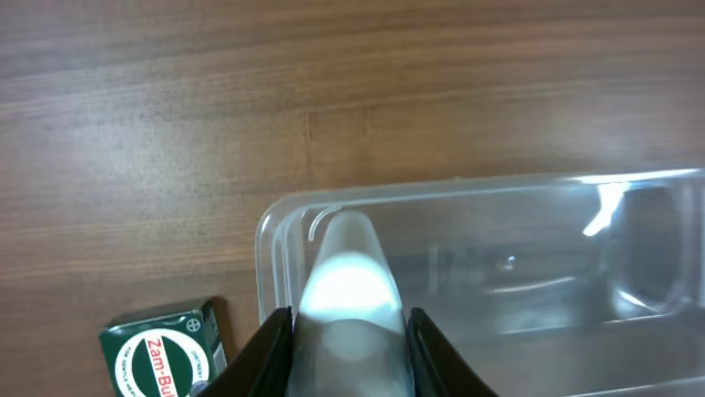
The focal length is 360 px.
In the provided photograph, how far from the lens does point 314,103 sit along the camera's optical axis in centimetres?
23.9

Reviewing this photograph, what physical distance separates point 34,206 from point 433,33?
11.18 inches

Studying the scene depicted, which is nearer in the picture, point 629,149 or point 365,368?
point 365,368

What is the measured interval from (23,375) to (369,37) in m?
0.321

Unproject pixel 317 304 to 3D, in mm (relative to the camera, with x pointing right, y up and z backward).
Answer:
(-8, -26, -87)

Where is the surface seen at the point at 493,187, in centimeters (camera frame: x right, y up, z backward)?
(10.0, 0.7, -25.3)

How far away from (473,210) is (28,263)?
0.981 ft

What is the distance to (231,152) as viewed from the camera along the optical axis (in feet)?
0.777

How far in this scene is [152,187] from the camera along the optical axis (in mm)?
235

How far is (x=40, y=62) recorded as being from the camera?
223 millimetres

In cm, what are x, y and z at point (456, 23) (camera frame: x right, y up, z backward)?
(7.0, 11.8, -24.2)

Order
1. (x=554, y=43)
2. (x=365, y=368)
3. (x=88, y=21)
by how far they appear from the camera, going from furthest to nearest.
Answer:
1. (x=554, y=43)
2. (x=88, y=21)
3. (x=365, y=368)

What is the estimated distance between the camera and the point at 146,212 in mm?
236

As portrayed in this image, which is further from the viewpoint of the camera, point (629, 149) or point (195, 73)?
point (629, 149)

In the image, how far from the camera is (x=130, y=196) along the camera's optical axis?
0.767 feet

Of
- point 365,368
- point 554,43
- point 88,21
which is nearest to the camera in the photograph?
point 365,368

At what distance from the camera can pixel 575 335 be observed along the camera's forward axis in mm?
269

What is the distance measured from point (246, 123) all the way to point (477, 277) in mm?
193

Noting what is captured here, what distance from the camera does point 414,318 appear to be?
8.6 centimetres

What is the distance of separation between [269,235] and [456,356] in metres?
0.191

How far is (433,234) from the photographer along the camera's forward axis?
253mm

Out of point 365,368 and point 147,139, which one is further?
point 147,139
